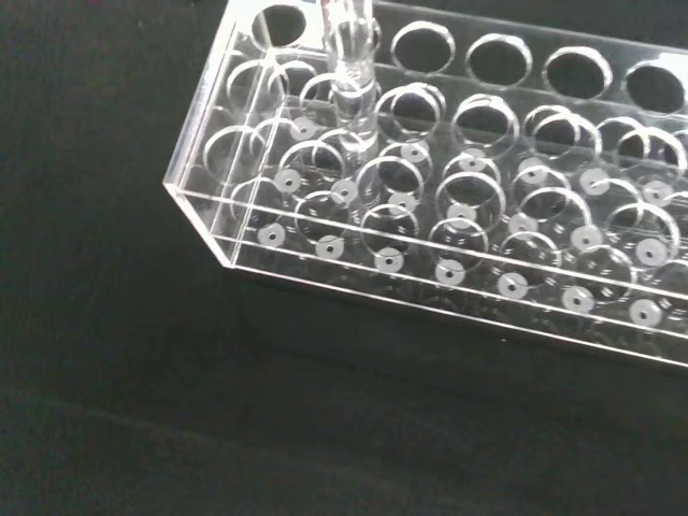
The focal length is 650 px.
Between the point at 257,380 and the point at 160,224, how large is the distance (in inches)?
3.04

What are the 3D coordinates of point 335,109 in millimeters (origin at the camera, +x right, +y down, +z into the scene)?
(-4, -56, 247)

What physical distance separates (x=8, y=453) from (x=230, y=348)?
88 mm

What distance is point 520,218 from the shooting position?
25.8 centimetres

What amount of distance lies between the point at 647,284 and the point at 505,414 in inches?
2.85

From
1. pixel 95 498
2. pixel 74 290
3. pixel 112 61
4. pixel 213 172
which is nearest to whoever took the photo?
pixel 213 172

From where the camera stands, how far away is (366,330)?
25.0 cm

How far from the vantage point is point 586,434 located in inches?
9.21

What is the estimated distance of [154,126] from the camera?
11.23 inches

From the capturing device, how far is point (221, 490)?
0.233 metres

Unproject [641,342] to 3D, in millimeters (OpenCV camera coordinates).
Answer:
(107, 30, 241)

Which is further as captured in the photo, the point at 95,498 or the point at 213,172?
the point at 95,498

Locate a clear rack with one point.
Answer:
[453, 242]

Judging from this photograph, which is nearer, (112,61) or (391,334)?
(391,334)

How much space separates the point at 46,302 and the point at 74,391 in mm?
39

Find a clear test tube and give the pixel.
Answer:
(349, 75)

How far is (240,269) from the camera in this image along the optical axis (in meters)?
0.261

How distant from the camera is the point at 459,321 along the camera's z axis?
0.249 meters

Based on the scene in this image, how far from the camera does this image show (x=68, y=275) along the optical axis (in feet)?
0.867
